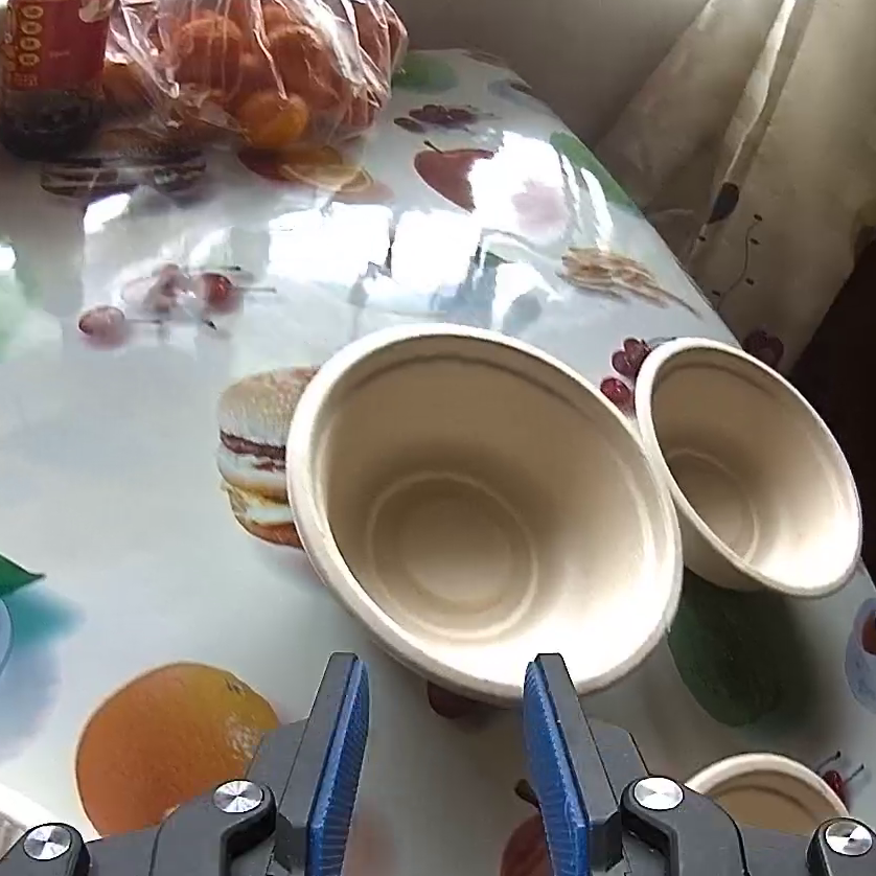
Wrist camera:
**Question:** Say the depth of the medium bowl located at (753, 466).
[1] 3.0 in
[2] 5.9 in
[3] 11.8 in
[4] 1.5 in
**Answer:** [3] 11.8 in

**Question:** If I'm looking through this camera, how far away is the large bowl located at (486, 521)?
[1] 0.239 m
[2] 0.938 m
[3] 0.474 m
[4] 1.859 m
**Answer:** [1] 0.239 m

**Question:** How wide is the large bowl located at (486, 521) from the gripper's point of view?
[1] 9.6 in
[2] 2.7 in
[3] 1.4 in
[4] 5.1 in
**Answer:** [4] 5.1 in

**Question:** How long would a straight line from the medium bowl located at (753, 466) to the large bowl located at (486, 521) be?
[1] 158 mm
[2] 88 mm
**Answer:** [1] 158 mm

